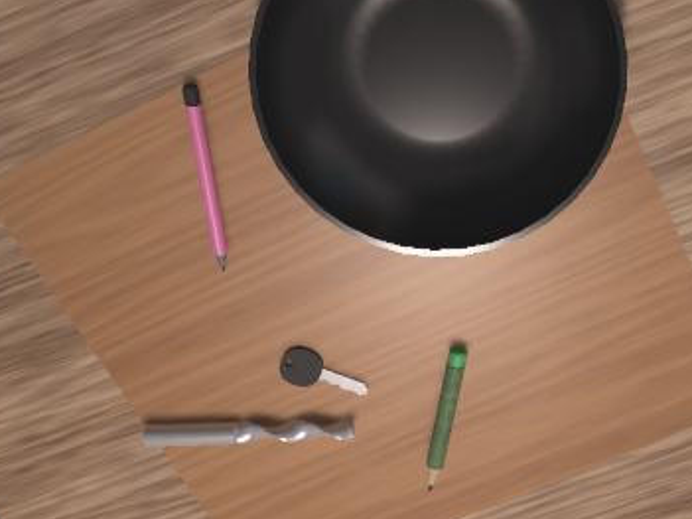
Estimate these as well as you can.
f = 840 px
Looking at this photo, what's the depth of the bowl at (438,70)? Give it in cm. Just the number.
37.1

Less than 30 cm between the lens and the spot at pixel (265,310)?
no

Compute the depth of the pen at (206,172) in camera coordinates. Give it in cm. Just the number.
40.3

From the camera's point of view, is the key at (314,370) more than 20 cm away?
yes

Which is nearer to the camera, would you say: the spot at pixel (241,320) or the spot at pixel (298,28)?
spot at pixel (298,28)

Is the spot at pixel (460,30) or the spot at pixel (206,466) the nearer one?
spot at pixel (460,30)

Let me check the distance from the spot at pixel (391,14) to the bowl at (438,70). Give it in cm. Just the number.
3.2

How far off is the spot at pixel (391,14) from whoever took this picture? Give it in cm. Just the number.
36.4

